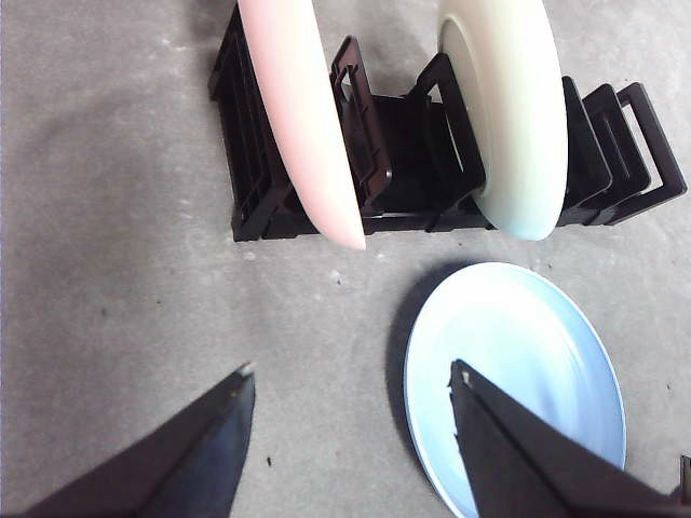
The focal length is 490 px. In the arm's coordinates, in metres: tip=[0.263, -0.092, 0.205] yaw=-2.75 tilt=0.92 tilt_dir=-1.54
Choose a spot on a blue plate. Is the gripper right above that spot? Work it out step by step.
Blue plate: pixel (495, 315)
Spot straight below the gripper: (216, 456)
Gap right in the picture: about 0.208 m
Gap up in the picture: about 0.112 m
Picture right, in the arm's axes = (cos(yaw), sin(yaw)) = (cos(-2.75), sin(-2.75)) = (-0.924, -0.382)
Picture up, in the arm's axes = (-sin(yaw), cos(yaw)) = (0.382, -0.924)
Move = gap right * picture right + gap up * picture up = 0.208 * (-0.924, -0.382) + 0.112 * (0.382, -0.924) = (-0.149, -0.183) m
Target = tip + move = (0.263, -0.092) + (-0.149, -0.183) = (0.114, -0.275) m
Length of the move = sqrt((-0.149)^2 + (-0.183)^2) = 0.236 m
Lined up (within 0.02 m)? 0.236 >= 0.02, so no
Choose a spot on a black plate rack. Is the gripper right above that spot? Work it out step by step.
Black plate rack: pixel (414, 178)
Spot straight below the gripper: (216, 456)
Gap right in the picture: about 0.124 m
Gap up in the picture: about 0.207 m
Picture right, in the arm's axes = (cos(yaw), sin(yaw)) = (cos(-2.75), sin(-2.75)) = (-0.924, -0.382)
Picture up, in the arm's axes = (-sin(yaw), cos(yaw)) = (0.382, -0.924)
Move = gap right * picture right + gap up * picture up = 0.124 * (-0.924, -0.382) + 0.207 * (0.382, -0.924) = (-0.036, -0.239) m
Target = tip + move = (0.263, -0.092) + (-0.036, -0.239) = (0.227, -0.331) m
Length of the move = sqrt((-0.036)^2 + (-0.239)^2) = 0.242 m
Lined up (within 0.02 m)? 0.242 >= 0.02, so no
